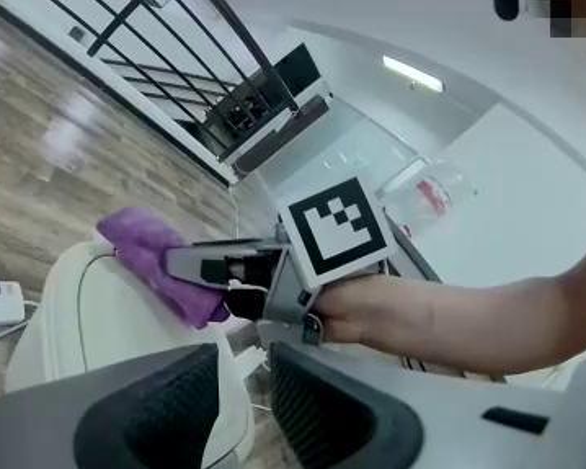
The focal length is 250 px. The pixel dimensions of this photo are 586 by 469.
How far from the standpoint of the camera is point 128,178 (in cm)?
96.6

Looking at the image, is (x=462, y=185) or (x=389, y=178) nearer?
(x=462, y=185)

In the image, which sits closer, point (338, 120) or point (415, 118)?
point (415, 118)

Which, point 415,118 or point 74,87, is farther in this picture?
point 415,118

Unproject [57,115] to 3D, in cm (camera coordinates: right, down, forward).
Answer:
(-99.6, -52.7, 70.4)

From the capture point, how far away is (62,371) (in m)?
0.121

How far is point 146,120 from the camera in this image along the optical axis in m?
1.495

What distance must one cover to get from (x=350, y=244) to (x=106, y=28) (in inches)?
76.59

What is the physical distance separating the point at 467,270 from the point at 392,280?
1273 millimetres

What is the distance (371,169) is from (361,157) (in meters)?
0.283

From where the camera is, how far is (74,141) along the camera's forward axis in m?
0.740

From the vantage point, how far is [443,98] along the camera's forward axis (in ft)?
10.440

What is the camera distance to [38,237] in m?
0.441

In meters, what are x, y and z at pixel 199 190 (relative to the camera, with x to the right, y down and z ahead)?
(-0.665, -0.321, 1.677)

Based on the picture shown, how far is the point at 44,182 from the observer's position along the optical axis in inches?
20.83

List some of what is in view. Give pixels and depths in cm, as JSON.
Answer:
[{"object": "cloth", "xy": [149, 252], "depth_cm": 20.3}, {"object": "bin", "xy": [82, 322], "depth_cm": 14.9}]

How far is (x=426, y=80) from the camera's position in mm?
2992

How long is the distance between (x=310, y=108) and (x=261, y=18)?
9.640ft
